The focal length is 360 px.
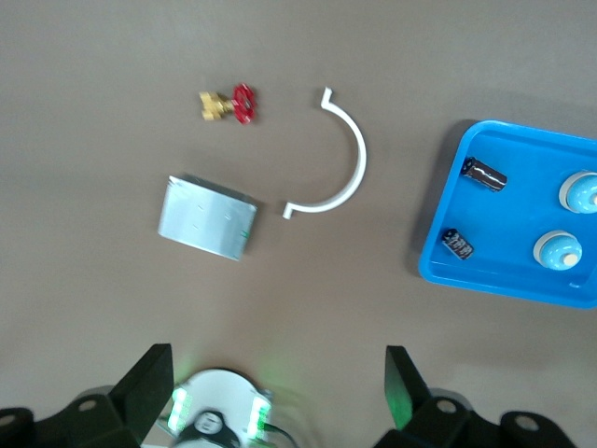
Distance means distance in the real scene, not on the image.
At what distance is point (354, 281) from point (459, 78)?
1.152 feet

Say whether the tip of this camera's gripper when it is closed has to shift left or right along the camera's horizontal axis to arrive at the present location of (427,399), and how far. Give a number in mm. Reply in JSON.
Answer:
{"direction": "right", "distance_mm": 50}

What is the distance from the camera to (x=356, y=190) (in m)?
0.566

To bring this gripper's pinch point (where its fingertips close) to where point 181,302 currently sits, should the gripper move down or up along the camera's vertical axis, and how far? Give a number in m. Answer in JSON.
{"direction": "down", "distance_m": 0.073}

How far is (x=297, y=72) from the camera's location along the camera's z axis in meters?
0.504

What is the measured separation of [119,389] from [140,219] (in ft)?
1.716

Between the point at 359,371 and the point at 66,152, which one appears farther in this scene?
the point at 359,371

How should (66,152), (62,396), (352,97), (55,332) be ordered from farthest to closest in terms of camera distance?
(62,396), (55,332), (66,152), (352,97)

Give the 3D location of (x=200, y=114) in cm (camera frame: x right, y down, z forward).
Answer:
(-14.8, -16.6, 52.7)

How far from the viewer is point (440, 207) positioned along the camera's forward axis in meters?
0.544

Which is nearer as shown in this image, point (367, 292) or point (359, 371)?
point (367, 292)

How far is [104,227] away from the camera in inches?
23.55

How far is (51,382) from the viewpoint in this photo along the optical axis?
28.63 inches

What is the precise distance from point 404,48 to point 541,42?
185mm

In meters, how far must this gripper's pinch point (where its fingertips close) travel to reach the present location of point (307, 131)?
0.423

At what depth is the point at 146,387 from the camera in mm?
126

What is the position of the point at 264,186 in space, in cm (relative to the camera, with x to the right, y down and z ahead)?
(-5.8, -6.5, 56.7)

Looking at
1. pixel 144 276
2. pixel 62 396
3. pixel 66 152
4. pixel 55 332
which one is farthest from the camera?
pixel 62 396

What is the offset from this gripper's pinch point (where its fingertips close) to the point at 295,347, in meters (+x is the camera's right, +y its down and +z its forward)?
(-0.002, 0.164, 0.520)

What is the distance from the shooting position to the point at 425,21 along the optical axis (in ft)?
1.567

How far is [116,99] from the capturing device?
0.521 m

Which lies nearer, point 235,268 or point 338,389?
point 235,268

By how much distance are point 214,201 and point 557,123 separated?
1.696 feet

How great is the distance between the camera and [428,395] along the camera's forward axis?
11.6 centimetres

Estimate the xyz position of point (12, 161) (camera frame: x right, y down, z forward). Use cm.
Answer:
(-45.0, -10.3, 55.8)

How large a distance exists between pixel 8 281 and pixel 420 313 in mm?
738

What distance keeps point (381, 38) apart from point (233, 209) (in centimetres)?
31.5
